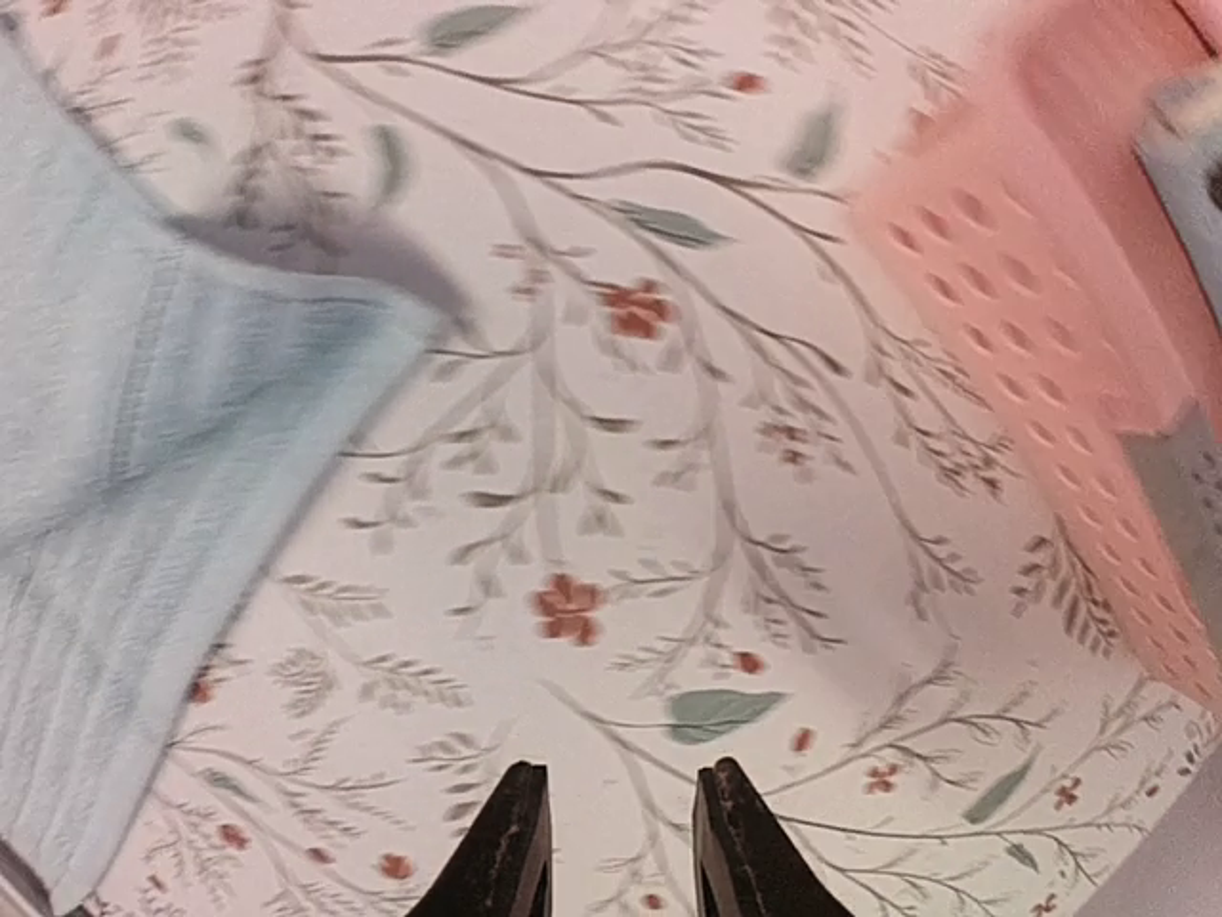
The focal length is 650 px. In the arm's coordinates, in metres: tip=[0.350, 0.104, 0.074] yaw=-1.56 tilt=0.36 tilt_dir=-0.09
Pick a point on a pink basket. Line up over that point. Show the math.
Pink basket: at (1020, 224)
Where the gripper would land: (610, 642)
Error right in the image ≈ 0.070 m
Error up in the image ≈ 0.090 m
Image right, in the arm's axes = (cos(yaw), sin(yaw)) = (cos(-1.56), sin(-1.56)) = (0.011, -1.000)
Image up, in the arm's axes = (-sin(yaw), cos(yaw)) = (1.000, 0.011)
Move = error right × image right + error up × image up = 0.070 × (0.011, -1.000) + 0.090 × (1.000, 0.011) = (0.091, -0.069) m
Target = tip + move = (0.350, 0.104) + (0.091, -0.069) = (0.441, 0.035) m
Distance to move = √(0.091² + (-0.069)²) = 0.114 m
Lined up before moving (within 0.02 m)? 0.114 ≥ 0.02, so no
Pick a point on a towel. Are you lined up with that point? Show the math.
Towel: at (184, 383)
Where the gripper would land: (610, 642)
Error right in the image ≈ -0.114 m
Error up in the image ≈ 0.070 m
Image right, in the arm's axes = (cos(yaw), sin(yaw)) = (cos(-1.56), sin(-1.56)) = (0.011, -1.000)
Image up, in the arm's axes = (-sin(yaw), cos(yaw)) = (1.000, 0.011)
Move = error right × image right + error up × image up = -0.114 × (0.011, -1.000) + 0.070 × (1.000, 0.011) = (0.069, 0.115) m
Target = tip + move = (0.350, 0.104) + (0.069, 0.115) = (0.419, 0.219) m
Distance to move = √(0.069² + 0.115²) = 0.134 m
Lined up (within 0.02 m)? 0.134 ≥ 0.02, so no
